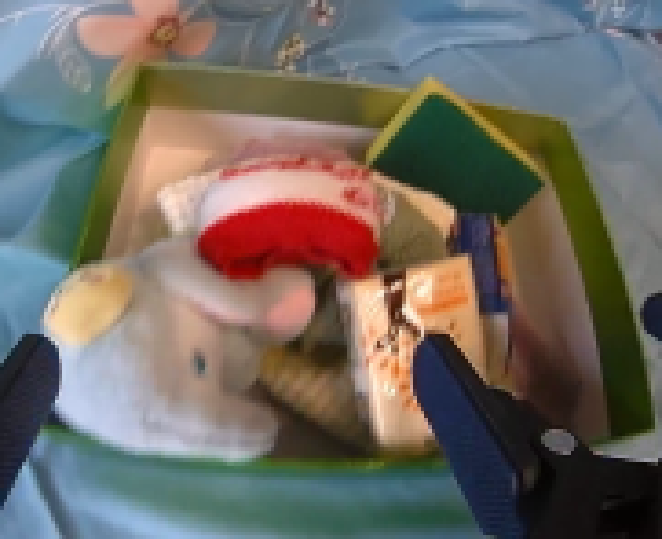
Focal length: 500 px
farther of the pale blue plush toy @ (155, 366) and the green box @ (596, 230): green box
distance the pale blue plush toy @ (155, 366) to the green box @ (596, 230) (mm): 246
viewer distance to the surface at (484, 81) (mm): 427
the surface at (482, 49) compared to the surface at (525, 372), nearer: surface at (525, 372)
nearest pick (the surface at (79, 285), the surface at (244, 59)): surface at (79, 285)
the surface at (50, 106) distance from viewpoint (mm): 222
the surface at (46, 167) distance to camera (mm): 262
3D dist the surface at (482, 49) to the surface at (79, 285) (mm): 456
